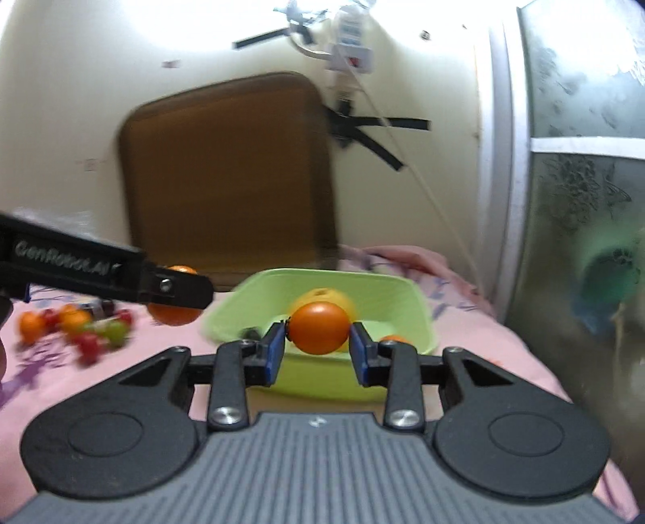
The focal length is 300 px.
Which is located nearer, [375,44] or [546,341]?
[546,341]

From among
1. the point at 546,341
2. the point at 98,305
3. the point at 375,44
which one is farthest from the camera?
the point at 375,44

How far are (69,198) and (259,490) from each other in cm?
71.6

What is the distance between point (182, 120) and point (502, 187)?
56.0 centimetres

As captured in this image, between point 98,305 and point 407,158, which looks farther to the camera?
point 407,158

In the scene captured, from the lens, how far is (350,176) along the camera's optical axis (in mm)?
481

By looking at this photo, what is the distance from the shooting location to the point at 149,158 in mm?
457

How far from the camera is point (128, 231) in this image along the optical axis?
503mm

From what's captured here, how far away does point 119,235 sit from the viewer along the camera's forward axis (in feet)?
1.67

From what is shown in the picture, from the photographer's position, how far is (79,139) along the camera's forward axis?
454 mm

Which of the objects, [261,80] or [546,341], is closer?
[546,341]

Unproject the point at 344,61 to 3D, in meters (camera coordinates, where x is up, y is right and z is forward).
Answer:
(0.286, 0.043, 0.369)

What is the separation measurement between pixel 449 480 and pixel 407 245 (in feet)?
1.63

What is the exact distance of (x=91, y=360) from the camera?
217 millimetres

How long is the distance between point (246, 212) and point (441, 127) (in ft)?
1.20

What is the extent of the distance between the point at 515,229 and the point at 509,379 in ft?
1.54

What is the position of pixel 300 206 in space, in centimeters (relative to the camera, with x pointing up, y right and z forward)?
(8.2, -2.3, 47.3)

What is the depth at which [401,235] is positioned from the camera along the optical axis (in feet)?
1.66

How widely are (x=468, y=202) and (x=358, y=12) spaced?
381 millimetres

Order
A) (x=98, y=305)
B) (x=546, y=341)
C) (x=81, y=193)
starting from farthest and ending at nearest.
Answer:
(x=81, y=193)
(x=546, y=341)
(x=98, y=305)

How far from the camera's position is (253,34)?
0.41 metres

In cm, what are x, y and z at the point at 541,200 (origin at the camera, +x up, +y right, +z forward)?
(9.0, 35.5, 36.7)

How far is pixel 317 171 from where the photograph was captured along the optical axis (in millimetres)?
459
